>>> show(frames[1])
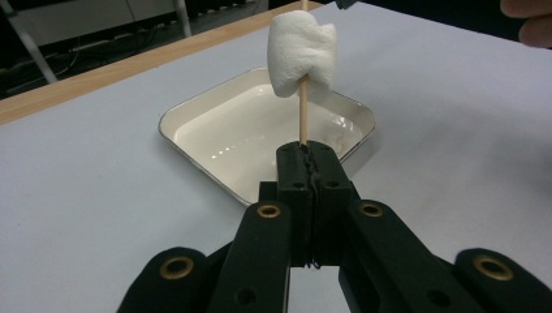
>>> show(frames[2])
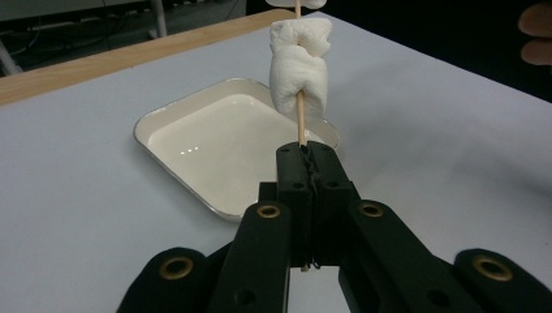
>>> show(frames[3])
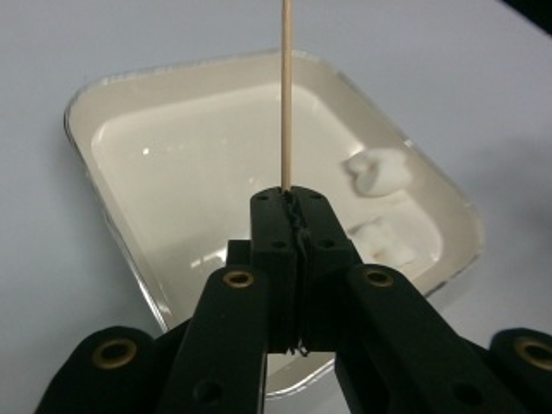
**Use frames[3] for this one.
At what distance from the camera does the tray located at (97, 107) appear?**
approximately 16.4 centimeters

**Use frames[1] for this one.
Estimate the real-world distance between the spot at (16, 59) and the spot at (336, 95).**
approximately 178.6 centimeters

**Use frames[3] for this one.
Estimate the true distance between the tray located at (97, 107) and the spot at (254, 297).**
approximately 13.8 centimeters

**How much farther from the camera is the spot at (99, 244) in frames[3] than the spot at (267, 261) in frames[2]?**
8.4 centimeters

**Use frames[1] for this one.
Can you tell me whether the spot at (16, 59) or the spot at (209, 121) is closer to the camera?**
the spot at (209, 121)

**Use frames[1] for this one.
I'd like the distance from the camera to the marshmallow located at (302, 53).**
approximately 16.5 centimeters

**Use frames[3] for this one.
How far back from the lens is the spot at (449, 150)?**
approximately 23.7 centimeters

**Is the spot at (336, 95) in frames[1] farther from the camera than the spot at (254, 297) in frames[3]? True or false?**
true

